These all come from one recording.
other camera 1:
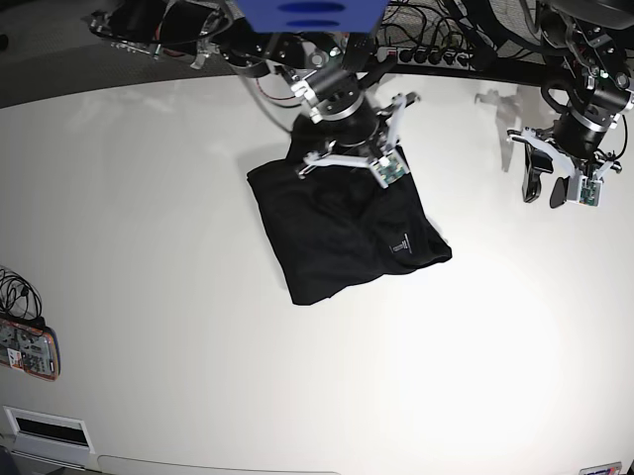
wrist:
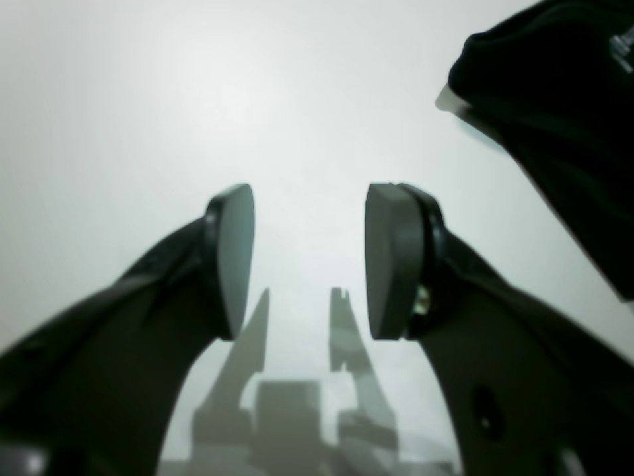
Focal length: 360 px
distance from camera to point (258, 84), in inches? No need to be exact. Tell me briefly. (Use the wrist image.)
It's roughly 10 inches from the lens.
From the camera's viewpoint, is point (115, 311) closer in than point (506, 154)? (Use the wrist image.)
Yep
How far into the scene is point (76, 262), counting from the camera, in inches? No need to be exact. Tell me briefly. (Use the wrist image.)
The depth is 9 inches.
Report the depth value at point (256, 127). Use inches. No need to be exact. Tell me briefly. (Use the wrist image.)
It's roughly 9 inches from the lens.
